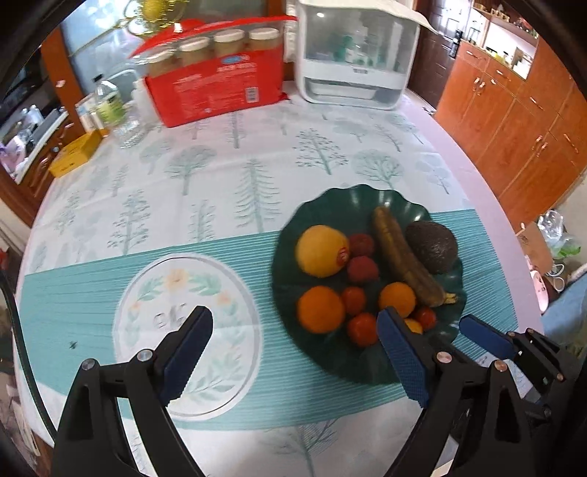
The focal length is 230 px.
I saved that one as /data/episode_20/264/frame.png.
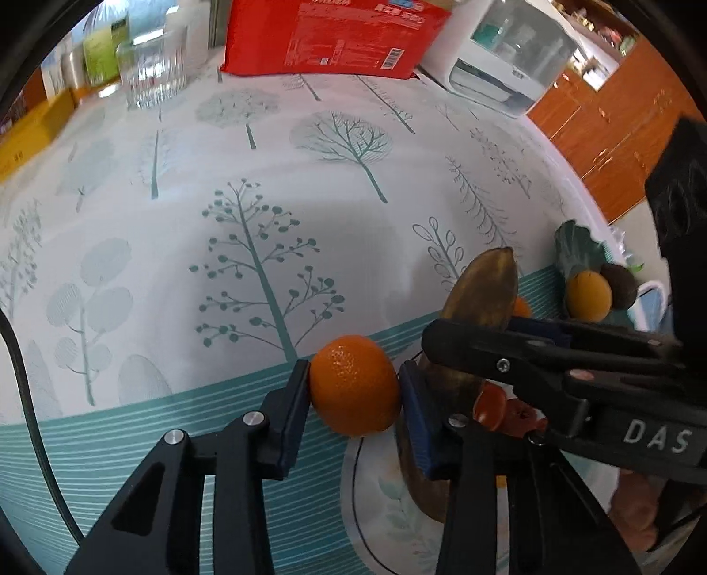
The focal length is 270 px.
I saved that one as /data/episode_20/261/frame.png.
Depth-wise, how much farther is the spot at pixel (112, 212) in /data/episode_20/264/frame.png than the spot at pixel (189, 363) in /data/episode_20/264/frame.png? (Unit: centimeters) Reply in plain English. It's 22.2 cm deeper.
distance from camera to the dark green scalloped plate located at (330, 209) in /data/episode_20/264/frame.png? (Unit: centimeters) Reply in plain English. Close to 28.0 cm.
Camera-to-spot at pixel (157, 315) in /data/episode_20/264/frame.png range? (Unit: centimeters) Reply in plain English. I'd say 23.2 cm.
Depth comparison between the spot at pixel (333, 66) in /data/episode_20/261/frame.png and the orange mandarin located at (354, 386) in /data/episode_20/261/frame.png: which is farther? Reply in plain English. It would be the spot at pixel (333, 66) in /data/episode_20/261/frame.png.
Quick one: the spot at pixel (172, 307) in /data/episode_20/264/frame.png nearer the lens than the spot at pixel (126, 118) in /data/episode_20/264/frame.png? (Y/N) Y.
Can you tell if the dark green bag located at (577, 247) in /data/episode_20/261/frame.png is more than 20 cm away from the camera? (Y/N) Y.
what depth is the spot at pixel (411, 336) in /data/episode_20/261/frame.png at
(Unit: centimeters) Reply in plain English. 16.2 cm.
